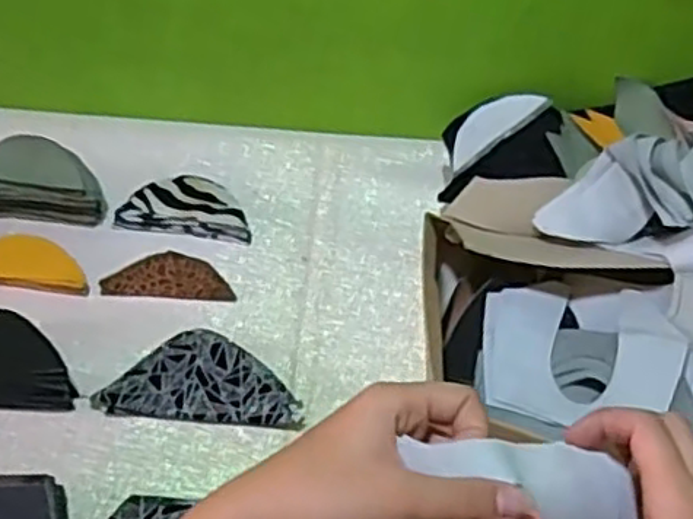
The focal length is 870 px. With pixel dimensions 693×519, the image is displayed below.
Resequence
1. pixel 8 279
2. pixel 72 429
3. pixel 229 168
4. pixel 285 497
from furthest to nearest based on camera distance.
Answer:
pixel 229 168
pixel 8 279
pixel 72 429
pixel 285 497

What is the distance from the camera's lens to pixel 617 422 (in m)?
0.382

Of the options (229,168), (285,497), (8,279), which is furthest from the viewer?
(229,168)

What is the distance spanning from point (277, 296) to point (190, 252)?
8.5 centimetres

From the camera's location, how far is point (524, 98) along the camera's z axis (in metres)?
0.759

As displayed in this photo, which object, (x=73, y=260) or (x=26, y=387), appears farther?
(x=73, y=260)

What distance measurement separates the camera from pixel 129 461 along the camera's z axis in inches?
24.64

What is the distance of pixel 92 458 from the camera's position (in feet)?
2.063

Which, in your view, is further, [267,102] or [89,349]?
[267,102]

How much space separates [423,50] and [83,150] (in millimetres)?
323

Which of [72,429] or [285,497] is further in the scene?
[72,429]

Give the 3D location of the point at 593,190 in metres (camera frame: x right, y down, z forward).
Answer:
(0.186, -0.052, 0.658)

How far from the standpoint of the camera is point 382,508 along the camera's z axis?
32.8 cm

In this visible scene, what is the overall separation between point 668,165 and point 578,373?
164 mm

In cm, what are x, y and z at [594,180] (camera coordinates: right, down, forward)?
(18.7, -6.0, 66.0)

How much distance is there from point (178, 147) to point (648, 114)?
41.8 centimetres

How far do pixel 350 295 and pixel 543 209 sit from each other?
0.171 metres

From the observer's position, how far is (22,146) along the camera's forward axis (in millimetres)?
768

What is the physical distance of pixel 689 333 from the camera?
0.637 meters

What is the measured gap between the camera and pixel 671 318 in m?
0.644

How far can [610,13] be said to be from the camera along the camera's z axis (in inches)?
27.07

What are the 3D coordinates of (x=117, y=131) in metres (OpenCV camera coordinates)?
(-0.219, -0.122, 0.831)

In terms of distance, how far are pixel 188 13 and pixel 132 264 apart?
214 millimetres
